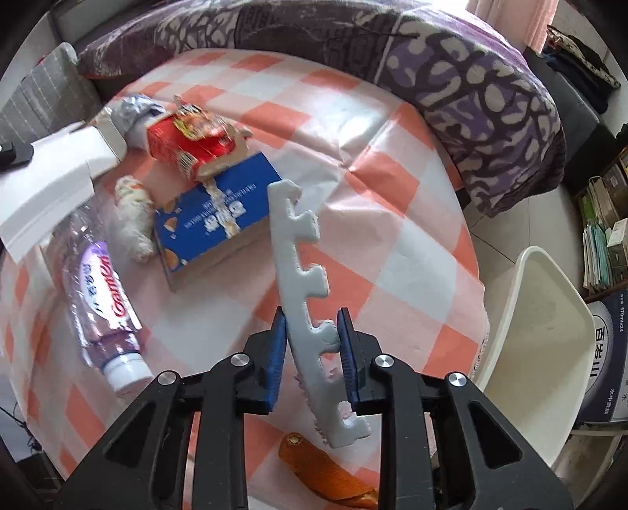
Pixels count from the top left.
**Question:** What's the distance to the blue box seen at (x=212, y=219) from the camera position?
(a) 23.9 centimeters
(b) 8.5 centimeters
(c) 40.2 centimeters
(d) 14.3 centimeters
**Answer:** d

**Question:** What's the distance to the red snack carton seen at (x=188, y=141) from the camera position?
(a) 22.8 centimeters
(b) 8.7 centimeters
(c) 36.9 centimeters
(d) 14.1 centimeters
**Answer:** d

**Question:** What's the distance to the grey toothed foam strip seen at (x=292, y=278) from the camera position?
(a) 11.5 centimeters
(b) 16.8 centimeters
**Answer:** a

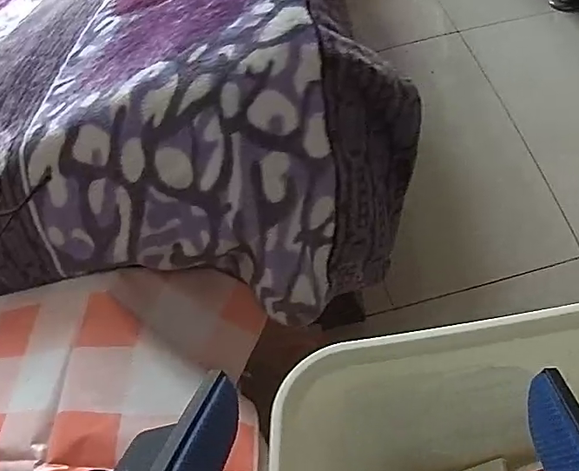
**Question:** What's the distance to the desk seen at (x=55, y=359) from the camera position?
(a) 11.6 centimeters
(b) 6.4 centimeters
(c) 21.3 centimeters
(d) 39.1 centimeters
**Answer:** d

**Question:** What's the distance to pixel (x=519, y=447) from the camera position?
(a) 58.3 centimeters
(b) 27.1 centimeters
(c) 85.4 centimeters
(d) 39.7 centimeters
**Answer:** d

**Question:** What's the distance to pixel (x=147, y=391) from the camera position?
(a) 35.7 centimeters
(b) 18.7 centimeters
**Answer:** a

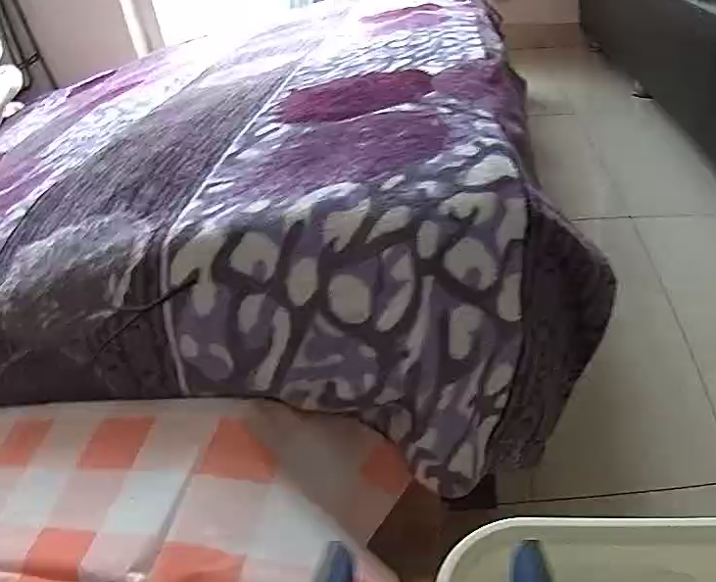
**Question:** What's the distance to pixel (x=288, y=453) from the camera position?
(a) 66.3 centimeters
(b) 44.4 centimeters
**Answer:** b

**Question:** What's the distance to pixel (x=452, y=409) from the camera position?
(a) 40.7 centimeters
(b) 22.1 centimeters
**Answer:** a

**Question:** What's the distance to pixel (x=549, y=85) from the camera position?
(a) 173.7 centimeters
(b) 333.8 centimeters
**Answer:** a

